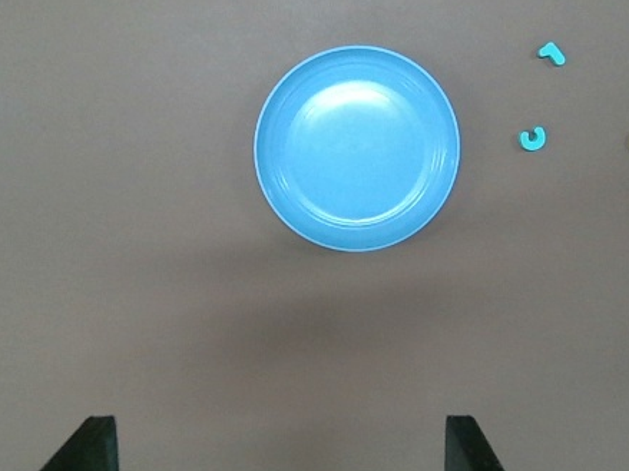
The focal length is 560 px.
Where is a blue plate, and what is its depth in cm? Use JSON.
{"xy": [357, 146], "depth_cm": 54.8}
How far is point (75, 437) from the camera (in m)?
0.135
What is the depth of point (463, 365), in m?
0.597
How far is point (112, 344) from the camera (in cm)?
59.5
